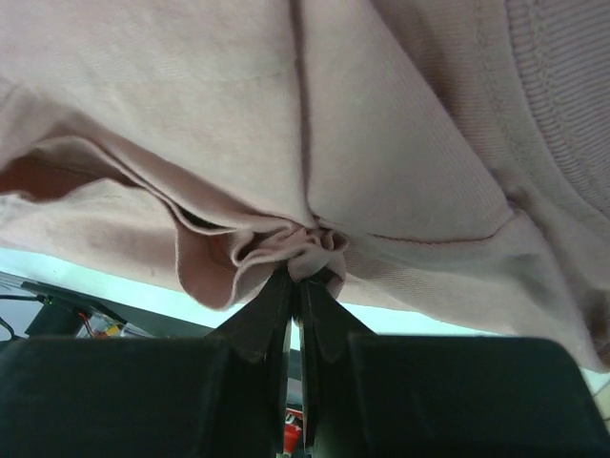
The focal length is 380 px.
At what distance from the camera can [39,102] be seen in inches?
4.62

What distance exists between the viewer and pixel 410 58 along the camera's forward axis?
0.241ft

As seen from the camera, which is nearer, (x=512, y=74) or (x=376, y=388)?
(x=376, y=388)

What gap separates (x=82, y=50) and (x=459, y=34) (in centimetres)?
8.8

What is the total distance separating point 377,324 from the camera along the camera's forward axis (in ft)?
0.66

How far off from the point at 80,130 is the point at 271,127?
73 mm

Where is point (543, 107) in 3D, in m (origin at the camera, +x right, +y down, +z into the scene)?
(0.046, -0.023, 0.070)

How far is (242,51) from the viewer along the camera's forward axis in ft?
0.26

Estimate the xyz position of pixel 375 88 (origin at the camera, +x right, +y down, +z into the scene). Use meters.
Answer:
(0.015, -0.029, 0.077)

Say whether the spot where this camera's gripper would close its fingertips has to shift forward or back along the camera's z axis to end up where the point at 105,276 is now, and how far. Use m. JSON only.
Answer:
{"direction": "forward", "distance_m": 0.187}

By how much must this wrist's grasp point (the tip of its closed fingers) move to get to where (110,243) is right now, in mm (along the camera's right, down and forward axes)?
(-90, -11, 30)

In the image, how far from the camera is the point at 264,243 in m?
0.14

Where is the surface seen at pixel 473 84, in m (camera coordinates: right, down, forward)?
(0.033, -0.028, 0.073)

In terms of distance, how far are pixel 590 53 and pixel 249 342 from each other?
0.08 meters

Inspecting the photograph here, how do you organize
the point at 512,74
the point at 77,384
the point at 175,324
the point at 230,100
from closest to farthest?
the point at 77,384 < the point at 512,74 < the point at 230,100 < the point at 175,324

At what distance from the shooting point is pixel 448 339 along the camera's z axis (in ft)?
0.11

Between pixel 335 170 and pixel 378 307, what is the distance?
0.10 m

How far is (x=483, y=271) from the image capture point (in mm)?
108

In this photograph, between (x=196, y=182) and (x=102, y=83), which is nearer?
(x=102, y=83)

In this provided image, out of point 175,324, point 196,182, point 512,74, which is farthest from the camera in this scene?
point 175,324

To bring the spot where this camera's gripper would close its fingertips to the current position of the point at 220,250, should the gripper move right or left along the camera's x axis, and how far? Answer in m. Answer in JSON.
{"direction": "left", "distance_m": 0.031}

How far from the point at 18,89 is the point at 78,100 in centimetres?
2.0

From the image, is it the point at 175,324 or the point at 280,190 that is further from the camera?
the point at 175,324

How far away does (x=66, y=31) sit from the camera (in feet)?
0.30

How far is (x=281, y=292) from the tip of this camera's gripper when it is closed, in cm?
3.9

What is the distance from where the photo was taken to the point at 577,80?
0.214ft

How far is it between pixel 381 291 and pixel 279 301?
0.06 meters
